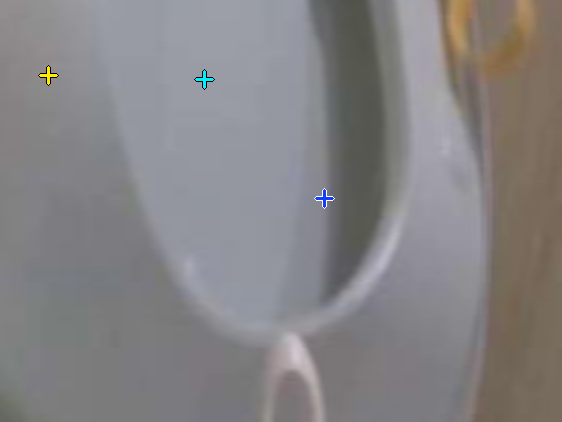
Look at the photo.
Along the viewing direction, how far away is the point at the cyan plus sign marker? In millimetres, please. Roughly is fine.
Around 382 mm
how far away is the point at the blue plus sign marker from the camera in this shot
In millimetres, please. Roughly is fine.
Around 449 mm
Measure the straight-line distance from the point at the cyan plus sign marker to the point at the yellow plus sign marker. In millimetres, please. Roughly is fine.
Around 155 mm
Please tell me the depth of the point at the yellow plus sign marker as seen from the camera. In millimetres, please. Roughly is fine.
Around 232 mm
